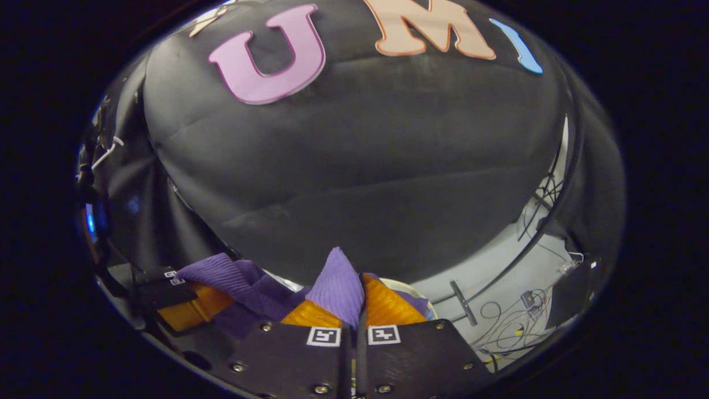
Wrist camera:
Q1. Is the spot at (375,122) further back in the scene than the spot at (355,186)?
Options: Yes | No
A1. No

Q2. Please tell me the depth of the spot at (387,129) as seen from the camera.
Options: 0.379 m | 0.822 m
A2. 0.379 m

Q3. At what distance from the camera does the spot at (391,309) appear?
Options: 0.047 m | 0.087 m
A3. 0.087 m

Q4. Is the spot at (282,97) less than 0.1 m away from where the picture was taken?
Options: No | Yes
A4. No

